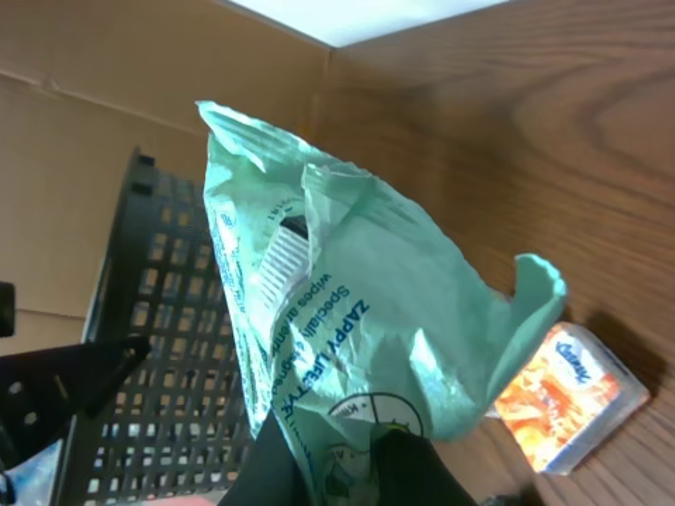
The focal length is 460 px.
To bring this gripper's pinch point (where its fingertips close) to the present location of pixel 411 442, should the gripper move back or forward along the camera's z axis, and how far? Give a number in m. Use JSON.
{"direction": "back", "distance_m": 0.028}

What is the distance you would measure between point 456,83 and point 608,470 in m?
0.361

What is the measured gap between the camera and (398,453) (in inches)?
2.56

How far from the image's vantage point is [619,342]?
0.268 meters

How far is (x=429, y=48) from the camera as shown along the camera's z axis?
1.723 feet

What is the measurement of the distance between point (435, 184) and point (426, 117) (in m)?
0.089

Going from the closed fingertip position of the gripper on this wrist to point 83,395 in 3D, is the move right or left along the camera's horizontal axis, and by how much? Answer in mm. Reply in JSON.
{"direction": "left", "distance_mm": 184}

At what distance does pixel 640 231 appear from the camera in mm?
271

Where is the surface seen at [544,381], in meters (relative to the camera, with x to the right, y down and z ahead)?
(0.123, 0.076, 0.272)

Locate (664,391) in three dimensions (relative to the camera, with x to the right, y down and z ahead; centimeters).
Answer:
(17.1, 7.3, 24.2)

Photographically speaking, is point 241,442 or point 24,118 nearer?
point 241,442

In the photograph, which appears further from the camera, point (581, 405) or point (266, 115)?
point (266, 115)

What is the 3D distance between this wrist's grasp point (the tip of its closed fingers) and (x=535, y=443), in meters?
0.226

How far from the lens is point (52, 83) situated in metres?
0.703

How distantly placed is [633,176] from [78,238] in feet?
2.631

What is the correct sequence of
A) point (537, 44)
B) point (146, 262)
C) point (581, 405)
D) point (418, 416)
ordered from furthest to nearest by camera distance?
point (146, 262) → point (537, 44) → point (581, 405) → point (418, 416)

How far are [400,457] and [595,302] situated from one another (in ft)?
0.881

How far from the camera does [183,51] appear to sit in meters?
0.756

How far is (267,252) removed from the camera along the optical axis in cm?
9.0

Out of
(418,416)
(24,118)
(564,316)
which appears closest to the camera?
(418,416)

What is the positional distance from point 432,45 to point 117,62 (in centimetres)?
51.4

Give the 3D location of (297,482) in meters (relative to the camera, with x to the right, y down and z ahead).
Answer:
(-0.006, 0.032, 0.064)

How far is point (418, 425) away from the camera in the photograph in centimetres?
7.3

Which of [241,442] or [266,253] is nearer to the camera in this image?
[266,253]

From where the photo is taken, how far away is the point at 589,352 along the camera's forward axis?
0.254 m

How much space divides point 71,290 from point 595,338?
2.671 feet

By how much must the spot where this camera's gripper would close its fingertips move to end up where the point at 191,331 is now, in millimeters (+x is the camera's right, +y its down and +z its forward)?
(-156, 50, 397)
